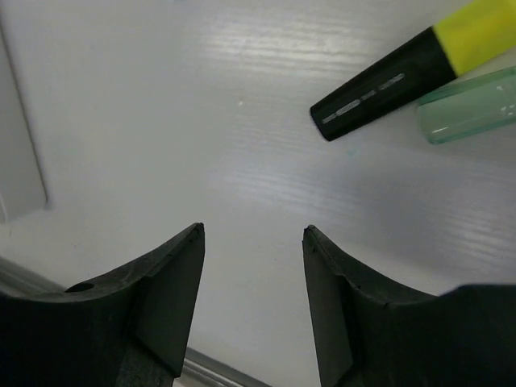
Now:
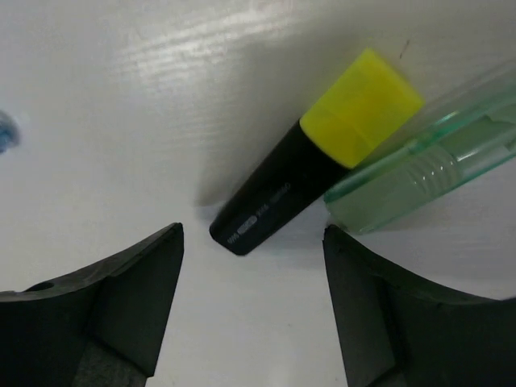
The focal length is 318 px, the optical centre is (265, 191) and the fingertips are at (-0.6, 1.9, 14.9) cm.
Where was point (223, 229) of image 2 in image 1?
[322, 109]
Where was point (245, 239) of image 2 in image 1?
[338, 122]
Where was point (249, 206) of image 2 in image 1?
[358, 90]
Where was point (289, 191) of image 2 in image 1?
[401, 81]
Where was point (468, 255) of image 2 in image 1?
out of view
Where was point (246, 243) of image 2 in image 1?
[336, 126]
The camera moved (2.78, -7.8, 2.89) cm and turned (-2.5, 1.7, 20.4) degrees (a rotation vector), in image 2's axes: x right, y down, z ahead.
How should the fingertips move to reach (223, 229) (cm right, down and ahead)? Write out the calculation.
Same point in image 1: (322, 109)
Lens distortion: small
Corrected for the turn = (322, 109) rotated by (2.5, -1.7, -20.4) degrees = (278, 81)
Disparity in y = 81 - 229 = -148 px
Pixels from centre = 81 - 191 = -110 px
Depth = (focal length · move down - pixels from centre · move ahead) / disparity = (318 · (-7.8) - (-110) · 2.89) / (-148) = (-2480.4 - (-317.9)) / (-148) = -2162.5 / (-148) = 14.6 cm
Right of the camera = (x - centre x) · depth / focal length = (223 - 265) · 14.6 / 318 = -1.9 cm
Down from the camera = (y - centre y) · depth / focal length = (229 - 191) · 14.6 / 318 = 1.7 cm
Offset = (right, down, depth) - fingertips = (-1.9, 1.7, 14.6) - (-0.6, 1.9, 14.9) = (-1.3, -0.2, -0.3) cm
Would closing now pinch that exact spot? yes
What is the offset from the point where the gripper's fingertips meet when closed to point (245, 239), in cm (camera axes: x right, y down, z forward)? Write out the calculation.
Same point in image 1: (338, 122)
Lens distortion: small
Corrected for the turn = (338, 122) rotated by (2.5, -1.7, -20.4) degrees = (298, 88)
Disparity in y = 88 - 239 = -151 px
Pixels from centre = 88 - 191 = -103 px
Depth = (focal length · move down - pixels from centre · move ahead) / disparity = (318 · (-7.8) - (-103) · 2.89) / (-151) = (-2480.4 - (-297.67)) / (-151) = -2182.73 / (-151) = 14.5 cm
Right of the camera = (x - centre x) · depth / focal length = (245 - 265) · 14.5 / 318 = -0.9 cm
Down from the camera = (y - centre y) · depth / focal length = (239 - 191) · 14.5 / 318 = 2.2 cm
Offset = (right, down, depth) - fingertips = (-0.9, 2.2, 14.5) - (-0.6, 1.9, 14.9) = (-0.3, 0.3, -0.4) cm
Would closing now pinch that exact spot? yes
